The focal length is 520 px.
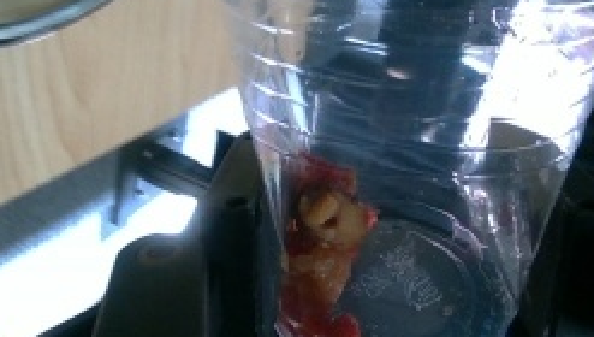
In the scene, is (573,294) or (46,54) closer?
(573,294)

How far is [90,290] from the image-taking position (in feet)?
4.938

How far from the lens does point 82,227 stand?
53.81 inches

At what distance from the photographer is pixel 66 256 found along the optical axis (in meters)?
1.344

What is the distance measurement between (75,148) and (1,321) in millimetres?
1090

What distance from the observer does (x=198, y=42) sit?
15.60 inches

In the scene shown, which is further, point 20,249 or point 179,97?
point 20,249

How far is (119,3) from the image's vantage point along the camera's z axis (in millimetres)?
302

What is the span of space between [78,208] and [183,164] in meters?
0.334

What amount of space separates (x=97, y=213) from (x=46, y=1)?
1395mm

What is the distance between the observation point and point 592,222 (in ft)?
0.238

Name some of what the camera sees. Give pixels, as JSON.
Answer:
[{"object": "clear plastic cup", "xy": [405, 95]}]

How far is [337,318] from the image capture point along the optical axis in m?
0.082

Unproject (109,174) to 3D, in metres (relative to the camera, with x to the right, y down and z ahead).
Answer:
(-0.481, 0.013, 1.392)

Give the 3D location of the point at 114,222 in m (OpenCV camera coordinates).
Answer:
(-0.498, 0.147, 1.486)

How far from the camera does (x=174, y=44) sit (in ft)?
1.210

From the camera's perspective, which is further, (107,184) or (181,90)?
(107,184)

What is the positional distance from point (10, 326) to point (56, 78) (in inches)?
46.33
